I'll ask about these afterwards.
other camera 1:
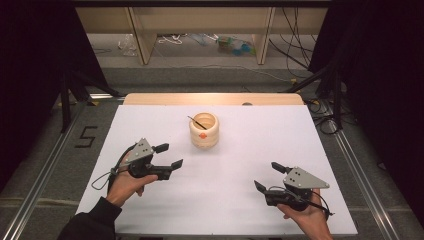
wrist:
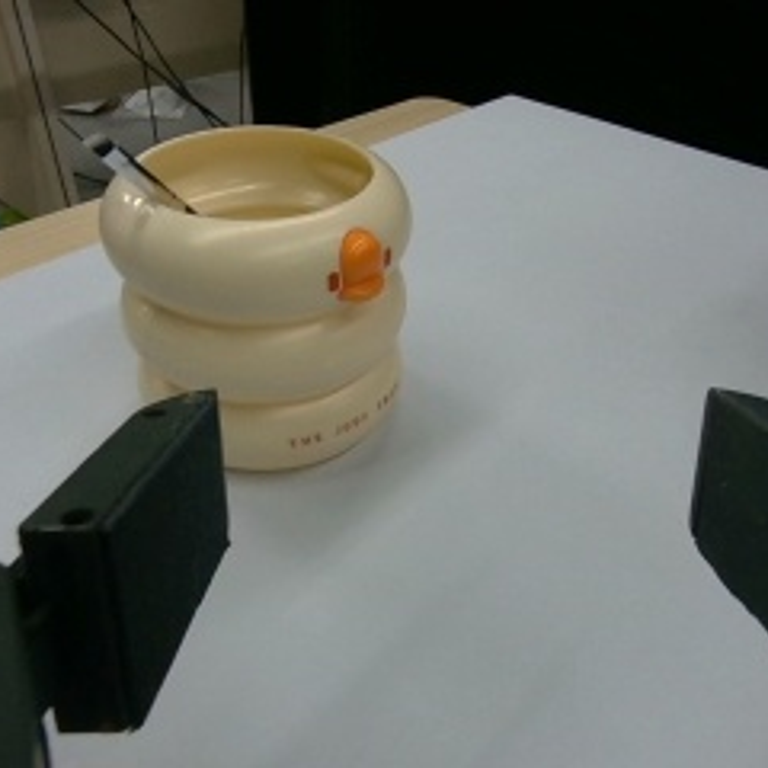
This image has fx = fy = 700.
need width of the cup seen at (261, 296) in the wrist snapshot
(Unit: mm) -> Somewhere near 96 millimeters.
